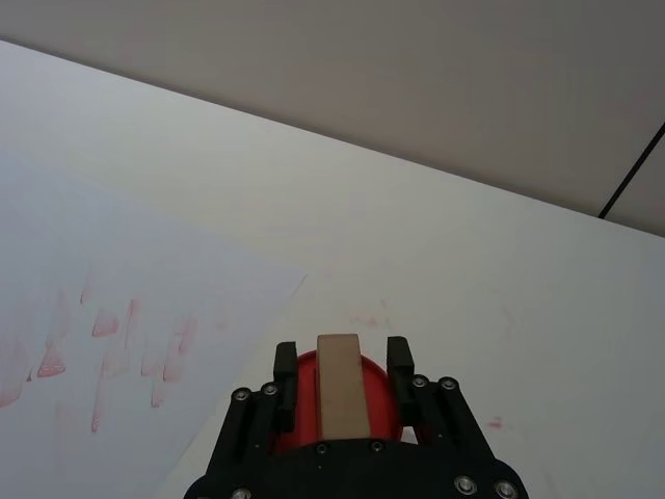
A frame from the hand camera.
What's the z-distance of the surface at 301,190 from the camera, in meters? 0.328
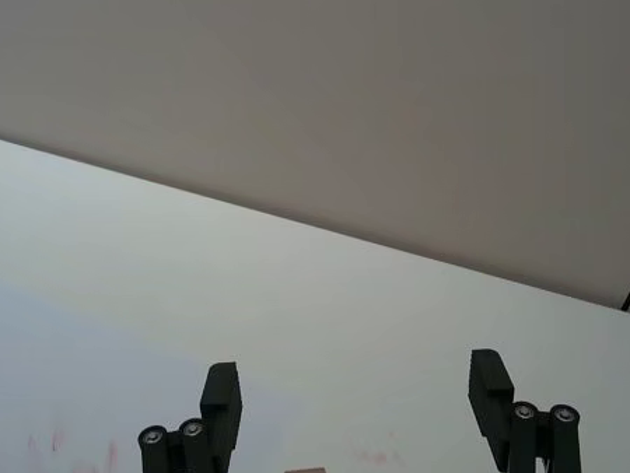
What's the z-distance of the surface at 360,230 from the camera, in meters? 0.460
